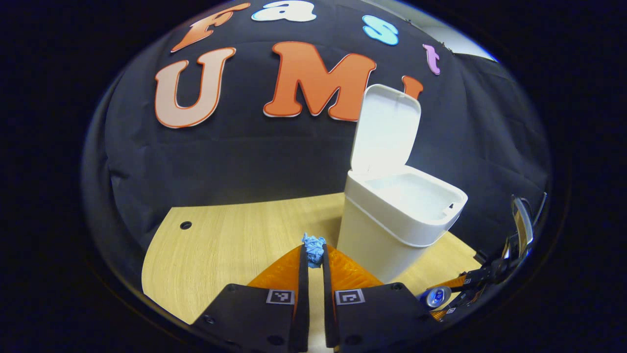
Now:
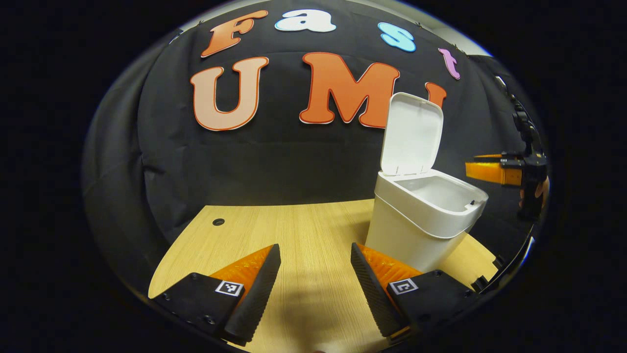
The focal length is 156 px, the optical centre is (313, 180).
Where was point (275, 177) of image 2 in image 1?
[239, 174]
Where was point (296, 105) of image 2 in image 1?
[261, 98]
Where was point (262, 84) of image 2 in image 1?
[226, 76]
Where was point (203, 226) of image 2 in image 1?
[171, 231]
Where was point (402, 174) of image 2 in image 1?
[374, 172]
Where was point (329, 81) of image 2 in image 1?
[299, 71]
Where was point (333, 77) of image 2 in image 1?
[303, 67]
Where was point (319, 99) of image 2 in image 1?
[285, 91]
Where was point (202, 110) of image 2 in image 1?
[162, 106]
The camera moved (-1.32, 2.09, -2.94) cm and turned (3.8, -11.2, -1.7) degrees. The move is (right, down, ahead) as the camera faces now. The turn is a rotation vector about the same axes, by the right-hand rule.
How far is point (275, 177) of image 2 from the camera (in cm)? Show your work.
Same point in image 1: (239, 174)
Lens distortion: too large to triangulate
Depth by eye ~ 57.9 cm
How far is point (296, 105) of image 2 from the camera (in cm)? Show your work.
Same point in image 1: (261, 98)
Lens distortion: too large to triangulate
Depth by eye ~ 45.1 cm
